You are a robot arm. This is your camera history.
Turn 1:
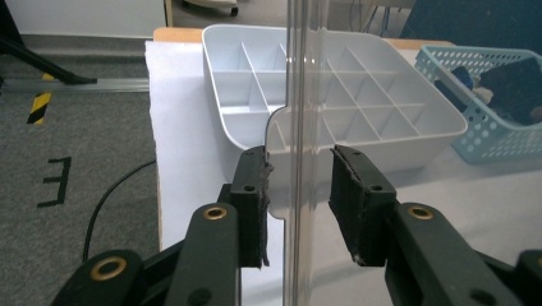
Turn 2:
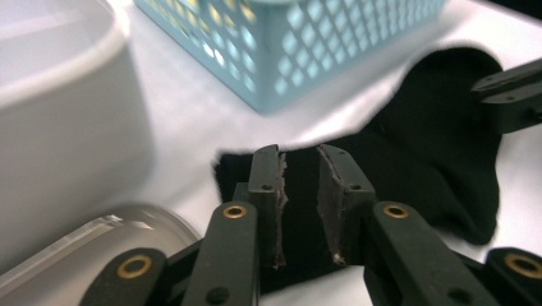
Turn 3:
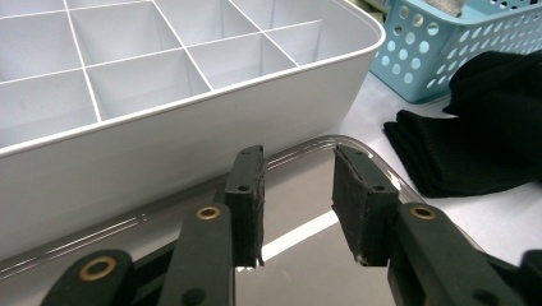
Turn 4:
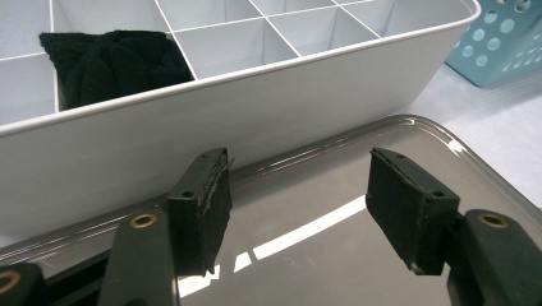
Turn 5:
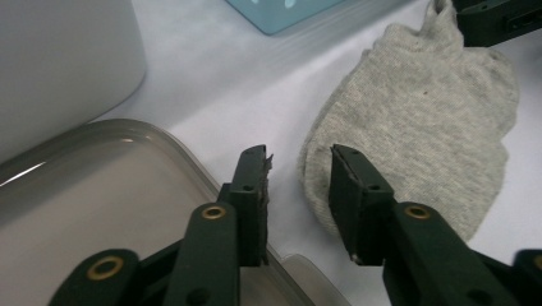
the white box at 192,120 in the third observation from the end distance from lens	13.4cm
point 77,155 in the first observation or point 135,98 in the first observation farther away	Point 135,98 in the first observation
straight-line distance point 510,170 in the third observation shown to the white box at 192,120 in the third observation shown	22.9cm
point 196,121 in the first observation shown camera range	36.7cm
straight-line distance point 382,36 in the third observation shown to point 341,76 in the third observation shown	4.0cm
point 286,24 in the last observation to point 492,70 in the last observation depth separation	3.9cm
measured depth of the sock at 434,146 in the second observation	17.1cm
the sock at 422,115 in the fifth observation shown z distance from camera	11.3cm
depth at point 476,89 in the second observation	16.3cm
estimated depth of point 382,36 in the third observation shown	17.8cm
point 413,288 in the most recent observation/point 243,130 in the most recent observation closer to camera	Point 413,288 in the most recent observation
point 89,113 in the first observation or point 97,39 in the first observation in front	Point 89,113 in the first observation
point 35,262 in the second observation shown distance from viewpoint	11.8cm
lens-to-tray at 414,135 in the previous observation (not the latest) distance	20.3cm
